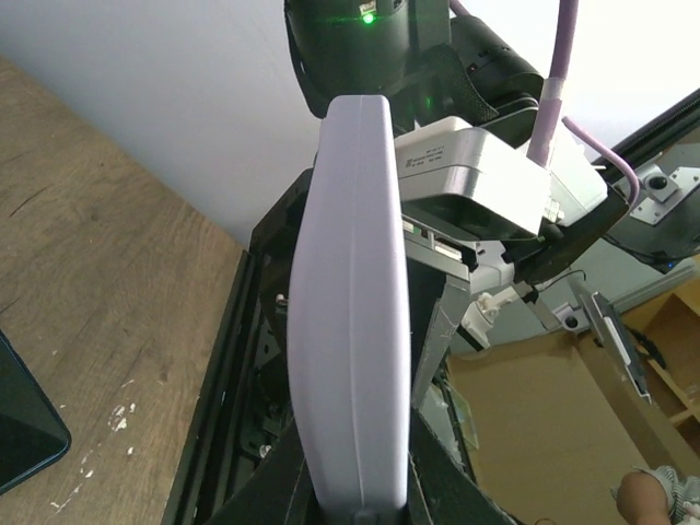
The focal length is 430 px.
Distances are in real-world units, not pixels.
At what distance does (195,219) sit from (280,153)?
0.171 meters

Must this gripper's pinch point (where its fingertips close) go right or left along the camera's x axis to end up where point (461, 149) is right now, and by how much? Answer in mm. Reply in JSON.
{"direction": "right", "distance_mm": 34}

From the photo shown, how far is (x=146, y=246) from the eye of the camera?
0.542 metres

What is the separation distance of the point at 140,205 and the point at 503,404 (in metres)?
3.222

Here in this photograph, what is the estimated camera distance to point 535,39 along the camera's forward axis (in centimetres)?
61.1

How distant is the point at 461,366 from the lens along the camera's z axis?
144.41 inches

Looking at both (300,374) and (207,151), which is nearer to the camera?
(300,374)

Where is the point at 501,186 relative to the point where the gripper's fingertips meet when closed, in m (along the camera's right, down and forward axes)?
(0.047, -0.061, 0.043)

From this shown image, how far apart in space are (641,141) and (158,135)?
782 millimetres

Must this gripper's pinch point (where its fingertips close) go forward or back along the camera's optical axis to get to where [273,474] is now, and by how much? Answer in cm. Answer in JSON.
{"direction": "back", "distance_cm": 3.4}

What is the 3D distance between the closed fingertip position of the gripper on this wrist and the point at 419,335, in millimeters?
98

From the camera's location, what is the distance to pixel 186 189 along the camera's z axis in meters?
0.715

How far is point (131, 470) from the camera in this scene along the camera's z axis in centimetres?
36.3

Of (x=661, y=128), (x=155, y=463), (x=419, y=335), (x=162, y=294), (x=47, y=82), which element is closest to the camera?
(x=419, y=335)

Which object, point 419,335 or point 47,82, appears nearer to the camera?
point 419,335

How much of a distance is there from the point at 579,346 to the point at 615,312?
3.045 meters

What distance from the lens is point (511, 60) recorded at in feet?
0.785

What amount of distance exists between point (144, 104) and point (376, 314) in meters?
0.709

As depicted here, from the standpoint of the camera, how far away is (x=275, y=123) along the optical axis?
0.669 m

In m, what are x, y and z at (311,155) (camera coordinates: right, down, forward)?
(-0.071, -0.180, 0.700)

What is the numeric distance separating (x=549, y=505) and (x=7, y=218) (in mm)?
3074

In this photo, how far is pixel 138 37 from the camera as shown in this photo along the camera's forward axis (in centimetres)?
59.4

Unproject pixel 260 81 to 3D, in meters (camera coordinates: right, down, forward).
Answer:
(-0.140, -0.275, 0.636)

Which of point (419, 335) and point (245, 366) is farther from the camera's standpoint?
point (245, 366)

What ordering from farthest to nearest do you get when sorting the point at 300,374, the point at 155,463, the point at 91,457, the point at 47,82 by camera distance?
the point at 47,82
the point at 155,463
the point at 91,457
the point at 300,374

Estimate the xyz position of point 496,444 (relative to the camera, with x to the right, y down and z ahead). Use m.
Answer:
(1.007, 1.268, 3.029)

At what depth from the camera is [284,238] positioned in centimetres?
19.9
